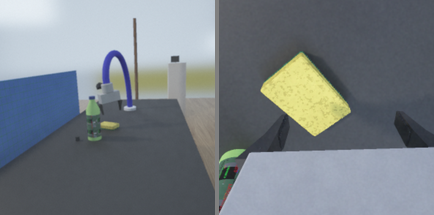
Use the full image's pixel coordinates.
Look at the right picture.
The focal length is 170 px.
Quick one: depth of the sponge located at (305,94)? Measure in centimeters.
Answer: About 20.8 centimeters.
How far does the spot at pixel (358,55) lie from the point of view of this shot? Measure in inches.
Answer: Close to 8.4 inches.
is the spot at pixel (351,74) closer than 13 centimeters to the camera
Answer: no
